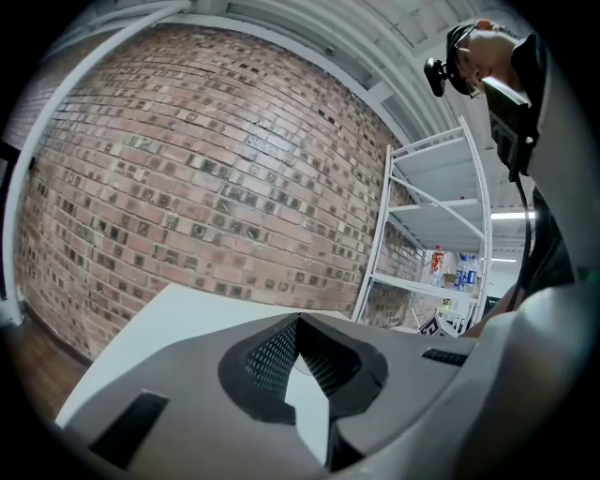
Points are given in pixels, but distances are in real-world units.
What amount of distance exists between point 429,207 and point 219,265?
1.057m

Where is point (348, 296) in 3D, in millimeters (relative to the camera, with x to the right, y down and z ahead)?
(287, 357, 792)

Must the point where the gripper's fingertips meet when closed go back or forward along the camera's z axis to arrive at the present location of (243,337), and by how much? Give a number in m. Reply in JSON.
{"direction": "back", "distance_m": 0.045}

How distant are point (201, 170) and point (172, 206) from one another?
0.176m

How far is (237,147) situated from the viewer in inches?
19.88

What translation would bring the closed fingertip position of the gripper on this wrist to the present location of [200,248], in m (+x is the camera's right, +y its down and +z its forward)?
(-0.379, -0.011, 0.348)

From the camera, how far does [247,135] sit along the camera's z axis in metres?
0.519

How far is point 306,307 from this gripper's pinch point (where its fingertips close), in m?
0.625

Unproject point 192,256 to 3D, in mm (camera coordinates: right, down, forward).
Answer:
(-398, 70, 446)

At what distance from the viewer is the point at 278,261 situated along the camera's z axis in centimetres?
59.7

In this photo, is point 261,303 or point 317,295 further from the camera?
point 317,295

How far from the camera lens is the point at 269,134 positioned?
0.562 m

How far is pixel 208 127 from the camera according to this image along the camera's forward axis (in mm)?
443

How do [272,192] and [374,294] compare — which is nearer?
[272,192]

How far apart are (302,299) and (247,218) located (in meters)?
0.448

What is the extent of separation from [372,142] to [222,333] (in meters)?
1.275

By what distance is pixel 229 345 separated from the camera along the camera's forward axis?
0.183 ft

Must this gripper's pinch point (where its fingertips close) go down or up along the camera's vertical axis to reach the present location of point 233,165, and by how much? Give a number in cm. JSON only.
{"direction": "up", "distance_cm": 34.5}

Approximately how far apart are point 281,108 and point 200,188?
1.898 feet

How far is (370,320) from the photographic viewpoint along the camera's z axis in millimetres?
945

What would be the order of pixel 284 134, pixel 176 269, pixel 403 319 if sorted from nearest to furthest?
pixel 176 269
pixel 284 134
pixel 403 319

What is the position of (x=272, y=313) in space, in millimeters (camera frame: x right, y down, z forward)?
(-109, 295, 504)

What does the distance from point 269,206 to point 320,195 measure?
0.264m

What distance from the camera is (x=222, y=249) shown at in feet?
1.628

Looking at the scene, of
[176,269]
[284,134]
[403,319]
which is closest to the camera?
[176,269]

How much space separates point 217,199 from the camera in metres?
0.484

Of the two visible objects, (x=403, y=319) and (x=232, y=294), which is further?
(x=403, y=319)
